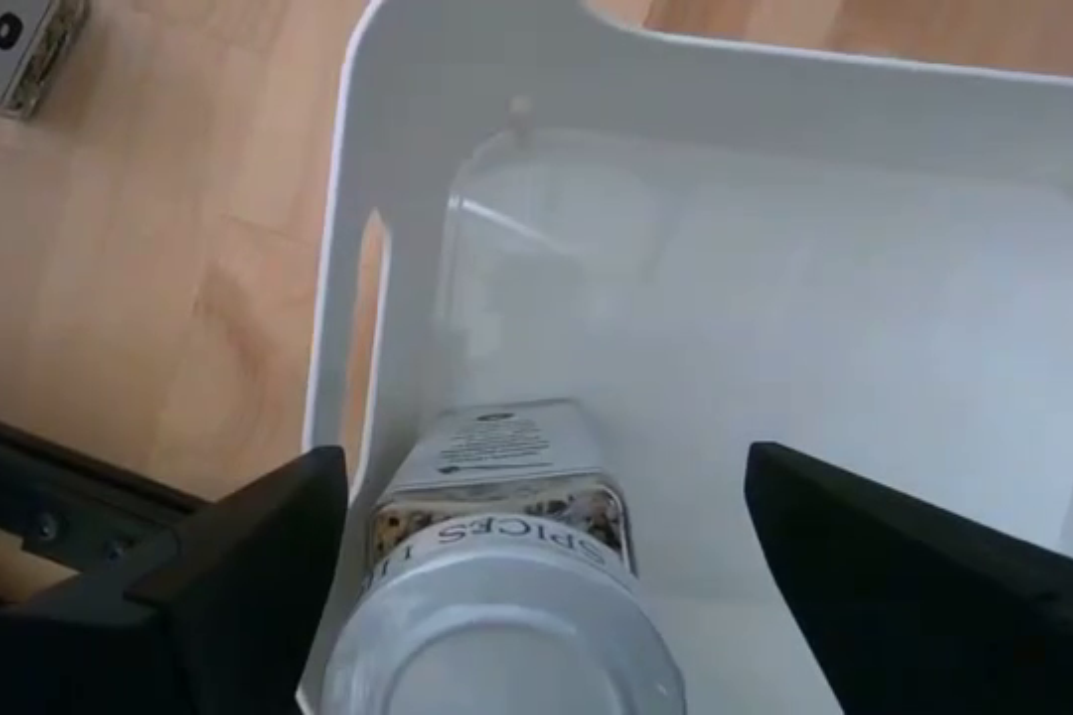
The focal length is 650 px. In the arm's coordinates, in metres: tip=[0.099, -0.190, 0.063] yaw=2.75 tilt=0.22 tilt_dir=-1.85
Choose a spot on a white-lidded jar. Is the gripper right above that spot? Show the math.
White-lidded jar: pixel (503, 576)
Going straight down, the gripper lands at: (537, 476)
Error right in the image ~ -0.006 m
Error up in the image ~ -0.001 m
Image right, in the arm's axes = (cos(yaw), sin(yaw)) = (cos(2.75), sin(2.75)) = (-0.924, 0.382)
Image up, in the arm's axes = (-sin(yaw), cos(yaw)) = (-0.382, -0.924)
Move = error right * image right + error up * image up = -0.006 * (-0.924, 0.382) + (-0.001) * (-0.382, -0.924) = (0.006, -0.001) m
Target = tip + move = (0.099, -0.190) + (0.006, -0.001) = (0.105, -0.191) m
Distance to move = sqrt(0.006**2 + (-0.001)**2) = 0.006 m
Lined up (within 0.02 m)? 0.006 < 0.02, so yes
